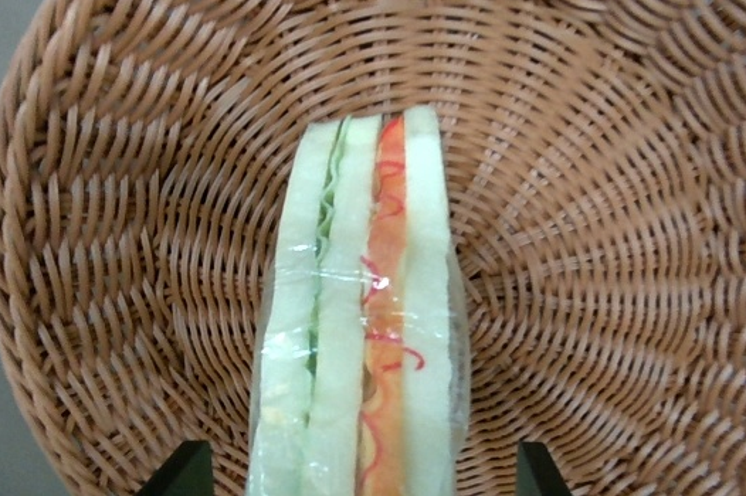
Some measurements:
Question: How far sideways must you move the gripper to be aligned with the basket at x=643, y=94, in mm?
Answer: Looks like 95 millimetres right.

Question: How far forward along the gripper's pointing direction does the basket sit relative to the gripper's fingertips, in mm?
Answer: Something like 47 millimetres.

Question: Estimate the vertical offset, in the gripper frame, from the end-effector axis to the basket. [mm]
Answer: About 111 millimetres up.

